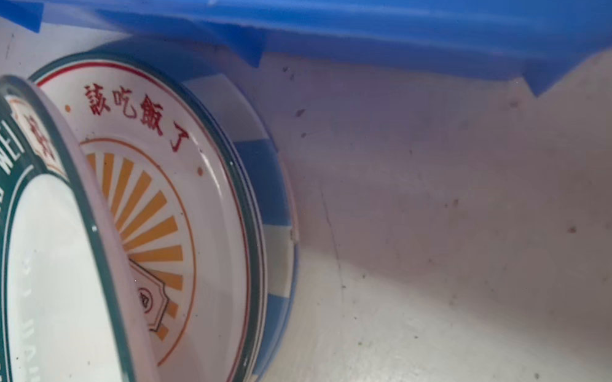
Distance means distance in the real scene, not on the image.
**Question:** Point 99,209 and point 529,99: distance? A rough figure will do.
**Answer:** Looks like 16cm.

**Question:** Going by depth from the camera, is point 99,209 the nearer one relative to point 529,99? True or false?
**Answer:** True

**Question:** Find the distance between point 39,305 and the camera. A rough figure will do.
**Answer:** That's 15cm.

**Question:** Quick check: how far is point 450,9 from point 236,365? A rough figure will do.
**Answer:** approx 13cm

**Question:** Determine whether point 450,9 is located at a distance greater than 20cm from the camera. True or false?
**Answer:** False

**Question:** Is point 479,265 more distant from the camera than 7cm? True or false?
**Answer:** True

